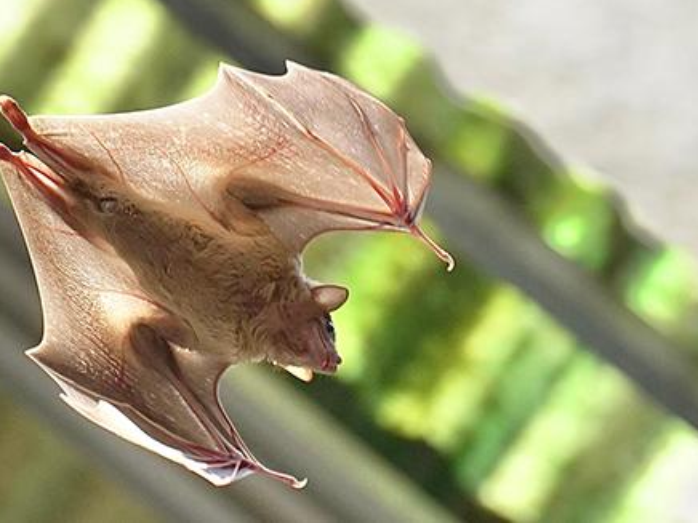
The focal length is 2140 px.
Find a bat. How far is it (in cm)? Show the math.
Position in the image: (199, 245)
Opposite edges: (50, 375), (372, 96)
Apparent size = sqrt((372 - 50)**2 + (375 - 96)**2) = 426 px
Actual size ~ 20.5 cm
Distance from the camera = focal length * actual size / apparent size = 2140 * 20.5 / 426 = 103.0 cm
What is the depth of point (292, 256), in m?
0.980
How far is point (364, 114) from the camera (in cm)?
102.6
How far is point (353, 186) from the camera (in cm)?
106.6
